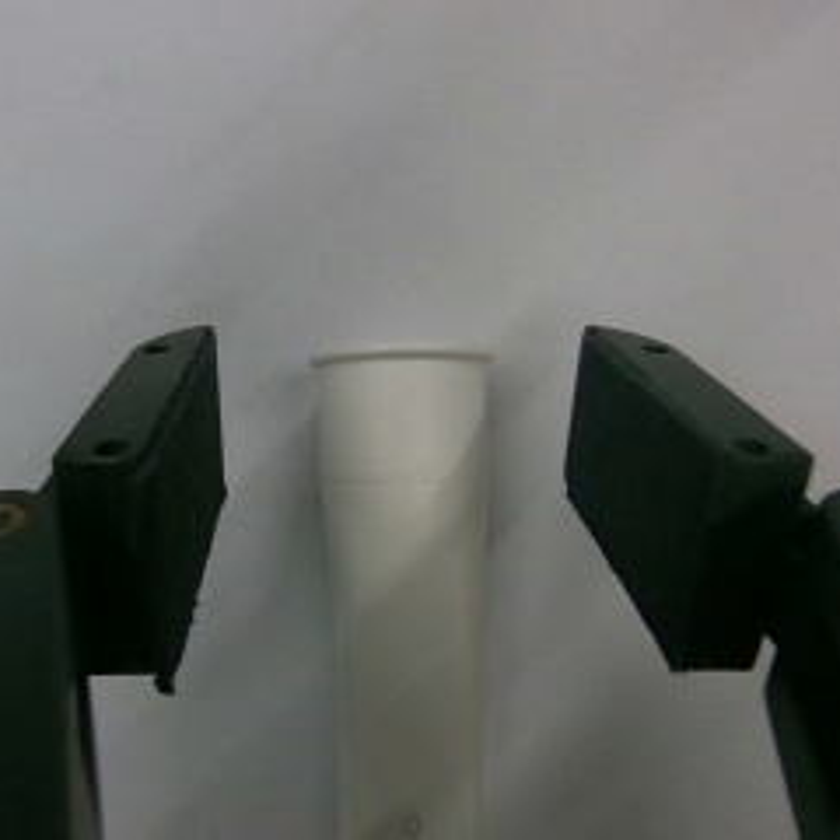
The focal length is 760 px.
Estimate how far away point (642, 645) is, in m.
0.121
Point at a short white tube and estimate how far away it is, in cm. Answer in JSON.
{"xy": [400, 390], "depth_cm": 10.2}
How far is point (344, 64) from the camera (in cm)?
13.2
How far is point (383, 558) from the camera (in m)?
0.103
